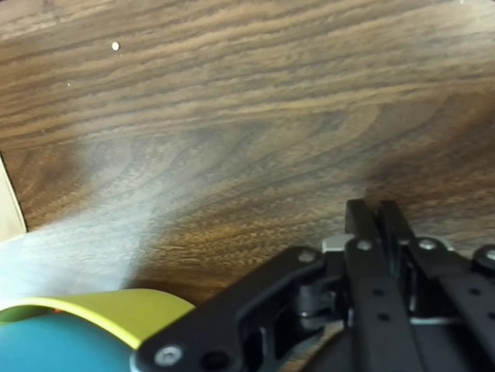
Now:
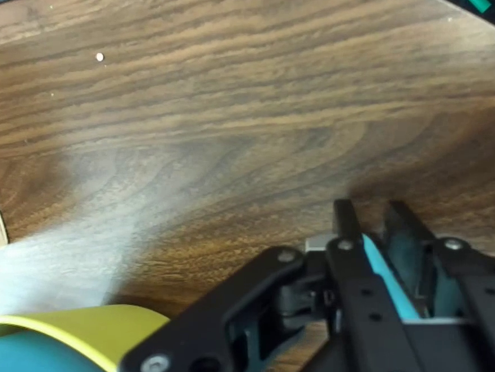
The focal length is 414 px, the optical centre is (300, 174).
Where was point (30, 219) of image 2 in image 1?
[48, 208]
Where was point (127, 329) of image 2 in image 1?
[149, 312]
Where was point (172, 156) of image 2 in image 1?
[187, 142]
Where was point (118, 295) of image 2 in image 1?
[136, 280]
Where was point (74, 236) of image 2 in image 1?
[92, 223]
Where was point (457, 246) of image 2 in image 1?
on the gripper
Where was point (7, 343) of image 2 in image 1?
[35, 324]
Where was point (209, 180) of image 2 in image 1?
[225, 165]
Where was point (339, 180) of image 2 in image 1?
[354, 163]
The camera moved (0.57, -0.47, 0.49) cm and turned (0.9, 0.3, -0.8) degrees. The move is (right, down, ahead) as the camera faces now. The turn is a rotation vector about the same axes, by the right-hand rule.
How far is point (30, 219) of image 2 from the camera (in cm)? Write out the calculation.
Match in image 1: (48, 208)
Lens distortion: small
Without the rotation = (48, 208) rotated by (-0.9, -0.3, 0.8) degrees = (44, 211)
Shift in x = 44 - 30 = 14 px
Pixels from centre = 44 - 300 = -256 px
Depth = (focal length * move right - pixels from centre * move ahead) / shift = (414 * 0.57 - (-256) * 0.49) / 14 = (235.98 - (-125.44)) / 14 = 361.42 / 14 = 25.8 cm
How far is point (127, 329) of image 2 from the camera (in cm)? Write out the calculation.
Match in image 1: (149, 312)
Lens distortion: small
Without the rotation = (149, 312) rotated by (-0.9, -0.3, 0.8) degrees = (144, 317)
Shift in x = 144 - 127 = 17 px
Pixels from centre = 144 - 300 = -156 px
Depth = (focal length * move right - pixels from centre * move ahead) / shift = (414 * 0.57 - (-156) * 0.49) / 17 = (235.98 - (-76.44)) / 17 = 312.42 / 17 = 18.4 cm
